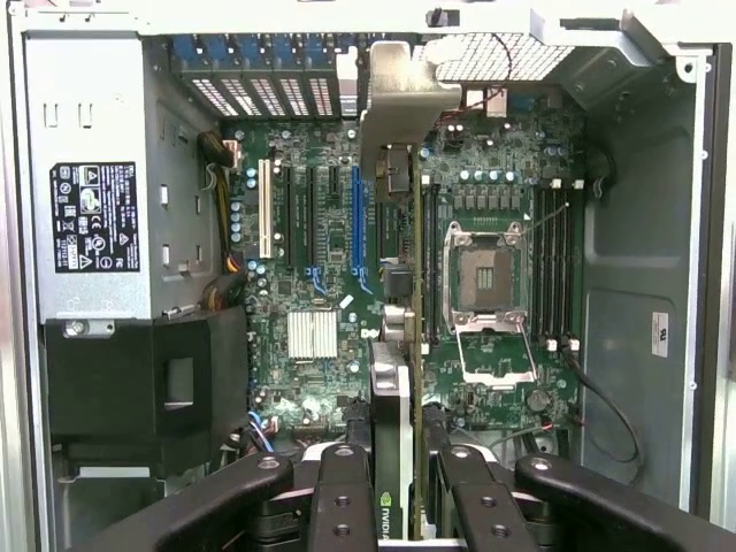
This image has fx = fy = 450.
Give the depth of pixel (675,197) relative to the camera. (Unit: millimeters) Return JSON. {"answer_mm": 290}
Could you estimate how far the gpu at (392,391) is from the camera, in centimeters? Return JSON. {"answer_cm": 13.1}
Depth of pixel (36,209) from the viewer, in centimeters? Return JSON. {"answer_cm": 26.3}
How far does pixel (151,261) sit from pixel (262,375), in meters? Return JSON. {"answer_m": 0.179}
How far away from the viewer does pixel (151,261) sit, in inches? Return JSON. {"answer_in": 10.7}
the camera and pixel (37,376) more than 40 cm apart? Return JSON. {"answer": false}
